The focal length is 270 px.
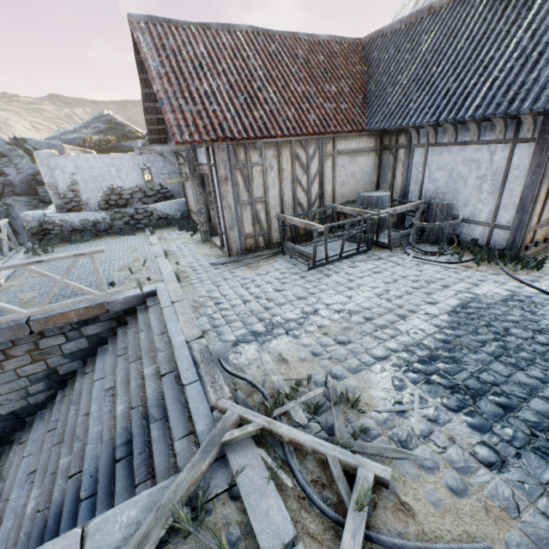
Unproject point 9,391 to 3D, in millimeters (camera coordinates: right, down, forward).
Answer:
(-5476, 2423, 5680)

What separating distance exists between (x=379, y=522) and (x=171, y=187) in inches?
488

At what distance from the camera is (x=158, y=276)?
22.6 feet

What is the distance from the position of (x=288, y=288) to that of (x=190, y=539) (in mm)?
4154

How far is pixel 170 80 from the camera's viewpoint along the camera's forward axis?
21.3ft

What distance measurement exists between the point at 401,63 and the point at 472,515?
1008cm

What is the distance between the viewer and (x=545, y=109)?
4582 mm

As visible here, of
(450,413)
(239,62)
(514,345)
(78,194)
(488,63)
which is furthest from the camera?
(78,194)

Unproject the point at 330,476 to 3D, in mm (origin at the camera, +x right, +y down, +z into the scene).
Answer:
(505, 1815, 2467)

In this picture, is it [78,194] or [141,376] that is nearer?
[141,376]

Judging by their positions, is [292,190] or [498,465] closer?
[498,465]

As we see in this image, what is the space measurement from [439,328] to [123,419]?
4.92 m

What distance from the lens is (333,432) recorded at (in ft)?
9.30

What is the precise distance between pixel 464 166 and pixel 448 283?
10.8 feet

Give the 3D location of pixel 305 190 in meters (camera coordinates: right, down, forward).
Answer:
(0.89, -2.38, 7.81)

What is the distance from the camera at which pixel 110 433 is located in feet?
13.3

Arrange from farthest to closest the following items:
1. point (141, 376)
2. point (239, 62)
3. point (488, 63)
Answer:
point (239, 62)
point (488, 63)
point (141, 376)

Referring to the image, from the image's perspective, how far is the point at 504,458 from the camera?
2.49 m

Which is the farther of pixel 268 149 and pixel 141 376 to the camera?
pixel 268 149

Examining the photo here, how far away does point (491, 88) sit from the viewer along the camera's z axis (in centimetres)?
545

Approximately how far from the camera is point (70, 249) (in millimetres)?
9719

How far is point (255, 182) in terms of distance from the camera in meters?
7.07

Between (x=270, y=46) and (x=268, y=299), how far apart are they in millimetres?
7888
